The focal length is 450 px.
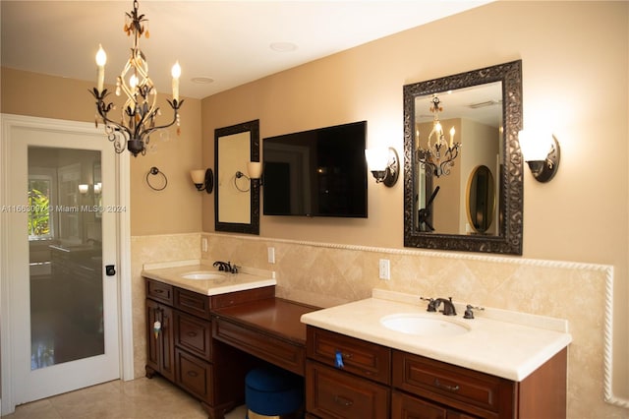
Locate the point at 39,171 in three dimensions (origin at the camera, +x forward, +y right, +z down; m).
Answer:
(3.57, -2.20, -0.30)

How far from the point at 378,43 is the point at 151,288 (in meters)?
2.77

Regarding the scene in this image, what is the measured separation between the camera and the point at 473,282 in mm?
2361

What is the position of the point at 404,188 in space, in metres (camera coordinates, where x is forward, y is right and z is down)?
(2.67, 0.54, -0.13)

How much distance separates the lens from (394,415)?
6.43 ft

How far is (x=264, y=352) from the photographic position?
2.71 metres

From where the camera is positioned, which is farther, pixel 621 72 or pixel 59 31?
pixel 59 31

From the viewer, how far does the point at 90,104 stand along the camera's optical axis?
3.79m

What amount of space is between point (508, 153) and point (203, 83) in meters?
2.64

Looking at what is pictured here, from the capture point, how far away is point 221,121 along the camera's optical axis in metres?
4.18

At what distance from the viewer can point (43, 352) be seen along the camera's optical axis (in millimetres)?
3604

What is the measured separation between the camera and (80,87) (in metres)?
3.72

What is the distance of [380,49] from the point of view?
110 inches

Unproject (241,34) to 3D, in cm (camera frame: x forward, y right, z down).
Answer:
(275, -45, -108)

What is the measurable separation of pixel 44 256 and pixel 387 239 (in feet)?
9.11

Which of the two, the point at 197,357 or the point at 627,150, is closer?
the point at 627,150

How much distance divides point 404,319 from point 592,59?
1.52 meters

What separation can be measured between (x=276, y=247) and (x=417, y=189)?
4.49ft

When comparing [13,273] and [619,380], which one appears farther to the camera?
[13,273]

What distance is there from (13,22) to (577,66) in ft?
9.83

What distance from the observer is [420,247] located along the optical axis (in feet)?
8.52

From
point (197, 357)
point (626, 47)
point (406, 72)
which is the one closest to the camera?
point (626, 47)

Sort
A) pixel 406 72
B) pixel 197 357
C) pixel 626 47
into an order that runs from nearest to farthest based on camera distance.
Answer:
pixel 626 47 < pixel 406 72 < pixel 197 357
